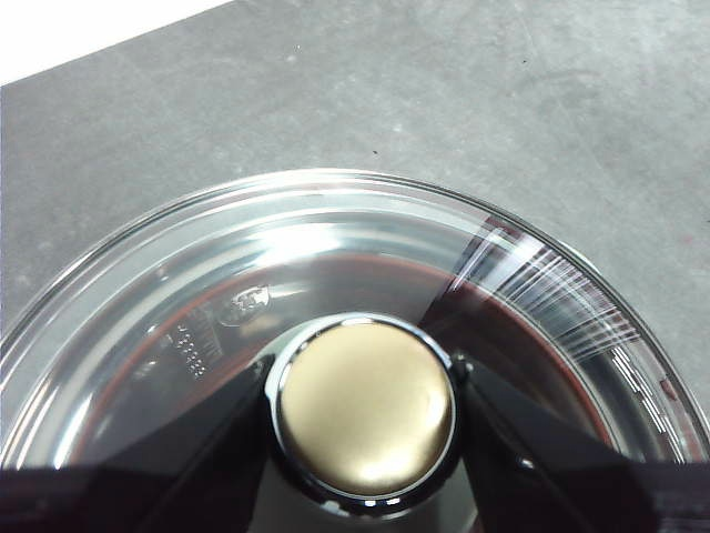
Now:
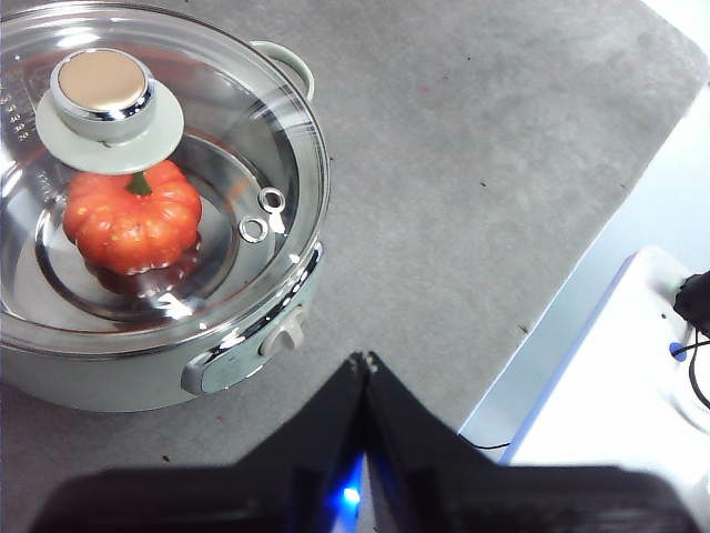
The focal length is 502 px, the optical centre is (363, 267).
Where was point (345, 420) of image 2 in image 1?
on the gripper
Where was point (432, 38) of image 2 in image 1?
[679, 169]
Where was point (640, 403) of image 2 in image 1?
out of view
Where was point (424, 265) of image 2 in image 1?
out of view
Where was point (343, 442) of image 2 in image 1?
on the gripper
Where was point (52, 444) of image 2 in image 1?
out of view
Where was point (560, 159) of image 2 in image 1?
out of view
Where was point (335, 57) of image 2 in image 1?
[558, 205]
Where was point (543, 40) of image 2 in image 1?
out of view
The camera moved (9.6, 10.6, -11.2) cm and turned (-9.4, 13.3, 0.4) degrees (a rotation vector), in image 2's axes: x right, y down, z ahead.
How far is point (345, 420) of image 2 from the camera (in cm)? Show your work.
Same point in image 1: it moves with the camera, so can't triangulate
Estimated depth ≈ 9.5 cm
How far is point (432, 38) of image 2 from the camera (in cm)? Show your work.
Same point in image 1: (679, 169)
Lens distortion: small
Without the rotation = (679, 169) rotated by (9.4, -13.3, -0.4) degrees = (543, 94)
Parallax in x = 543 − 432 = 111 px
Pixels from centre = 543 − 363 = 180 px
Depth = (focal length × move right − pixels from centre × move ahead) ÷ parallax = (502 × 9.6 − 180 × (-11.2)) ÷ 111 = (4819.2 − (-2016)) ÷ 111 = 6835.2 ÷ 111 = 61.6 cm
